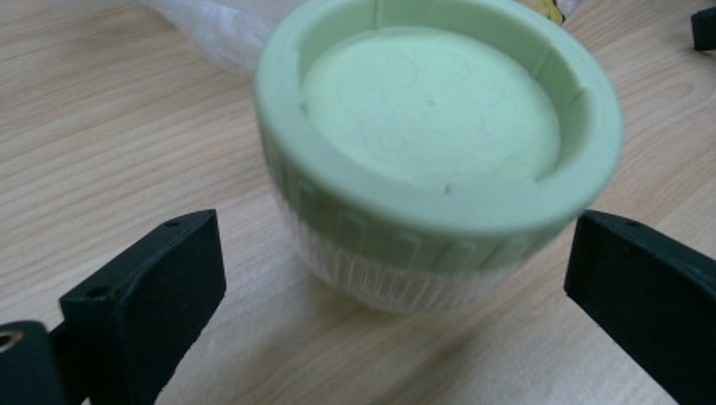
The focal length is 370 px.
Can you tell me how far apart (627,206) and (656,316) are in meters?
0.17

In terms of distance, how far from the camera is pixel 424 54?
13.2 centimetres

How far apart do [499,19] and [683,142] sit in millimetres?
198

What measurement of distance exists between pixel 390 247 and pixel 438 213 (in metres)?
0.02

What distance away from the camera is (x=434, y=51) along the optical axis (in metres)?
0.13

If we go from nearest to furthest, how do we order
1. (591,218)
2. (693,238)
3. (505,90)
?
(591,218) < (505,90) < (693,238)

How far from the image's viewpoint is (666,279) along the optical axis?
71mm

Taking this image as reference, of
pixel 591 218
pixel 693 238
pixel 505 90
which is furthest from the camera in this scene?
pixel 693 238

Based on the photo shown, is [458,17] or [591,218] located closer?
[591,218]

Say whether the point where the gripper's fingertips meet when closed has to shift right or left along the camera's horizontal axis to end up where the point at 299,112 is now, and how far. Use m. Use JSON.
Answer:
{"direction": "left", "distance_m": 0.026}

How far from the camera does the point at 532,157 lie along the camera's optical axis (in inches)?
4.45

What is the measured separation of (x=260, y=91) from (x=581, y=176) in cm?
9.0

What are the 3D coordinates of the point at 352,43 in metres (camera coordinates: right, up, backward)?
(-0.002, 0.058, -0.132)

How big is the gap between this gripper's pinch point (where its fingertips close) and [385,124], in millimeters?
32

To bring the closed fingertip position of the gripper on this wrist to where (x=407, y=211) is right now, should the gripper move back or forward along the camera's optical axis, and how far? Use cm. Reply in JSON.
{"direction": "back", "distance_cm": 2.6}

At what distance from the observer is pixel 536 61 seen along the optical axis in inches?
5.10

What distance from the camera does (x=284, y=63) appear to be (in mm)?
109

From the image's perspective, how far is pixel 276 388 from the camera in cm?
14.4

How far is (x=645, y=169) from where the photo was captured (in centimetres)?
22.5

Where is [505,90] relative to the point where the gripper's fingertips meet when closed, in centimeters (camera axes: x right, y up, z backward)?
(4.2, 4.7, -1.3)

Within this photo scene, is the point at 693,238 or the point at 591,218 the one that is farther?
the point at 693,238

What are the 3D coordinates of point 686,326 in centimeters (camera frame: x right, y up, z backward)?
(6.1, -2.3, -6.7)

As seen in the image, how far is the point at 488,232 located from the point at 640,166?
20.2 cm

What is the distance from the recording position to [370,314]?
0.16 metres

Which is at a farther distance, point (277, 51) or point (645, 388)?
point (645, 388)

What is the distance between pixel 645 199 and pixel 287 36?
219mm

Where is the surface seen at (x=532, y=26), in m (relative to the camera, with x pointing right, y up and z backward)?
(0.061, 0.062, -0.128)
